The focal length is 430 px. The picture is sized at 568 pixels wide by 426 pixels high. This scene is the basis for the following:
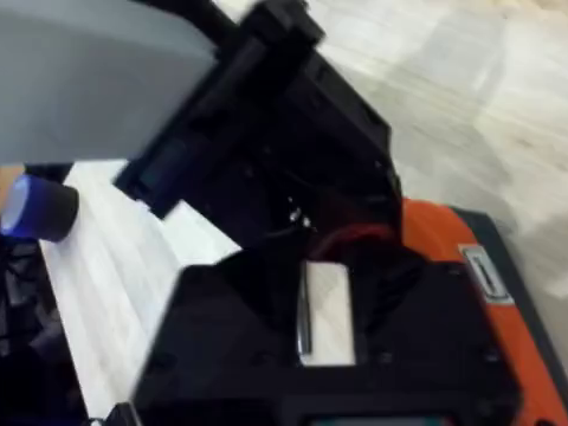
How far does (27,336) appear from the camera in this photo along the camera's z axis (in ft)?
8.29

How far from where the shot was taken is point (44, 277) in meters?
2.88

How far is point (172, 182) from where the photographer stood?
182mm

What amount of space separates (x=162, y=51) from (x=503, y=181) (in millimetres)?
238

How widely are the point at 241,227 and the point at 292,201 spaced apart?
0.03 meters

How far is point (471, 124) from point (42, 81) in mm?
277

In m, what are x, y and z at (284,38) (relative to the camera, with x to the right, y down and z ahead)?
(0.000, -0.063, 0.155)

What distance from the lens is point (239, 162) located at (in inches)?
7.33

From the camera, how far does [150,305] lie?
0.52 meters

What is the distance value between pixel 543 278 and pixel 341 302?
149 mm

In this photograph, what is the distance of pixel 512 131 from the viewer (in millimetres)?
285

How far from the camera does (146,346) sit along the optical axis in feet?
1.65

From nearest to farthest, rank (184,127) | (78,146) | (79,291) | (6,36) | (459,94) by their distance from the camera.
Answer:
(6,36) → (78,146) → (184,127) → (459,94) → (79,291)

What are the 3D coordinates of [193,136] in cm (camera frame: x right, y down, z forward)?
(-3.4, -2.9, 16.9)

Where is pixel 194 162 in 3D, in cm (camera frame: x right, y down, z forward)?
(-3.5, -2.0, 17.6)

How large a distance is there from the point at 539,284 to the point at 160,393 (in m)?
0.23

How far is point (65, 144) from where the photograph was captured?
0.14m

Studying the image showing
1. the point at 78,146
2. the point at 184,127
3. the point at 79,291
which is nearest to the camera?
the point at 78,146

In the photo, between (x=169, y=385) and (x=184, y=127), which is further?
(x=184, y=127)

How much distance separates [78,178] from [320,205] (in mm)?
674

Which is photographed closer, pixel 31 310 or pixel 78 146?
pixel 78 146

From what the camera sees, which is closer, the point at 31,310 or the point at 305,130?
the point at 305,130

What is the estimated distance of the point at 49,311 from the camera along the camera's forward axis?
106.01 inches
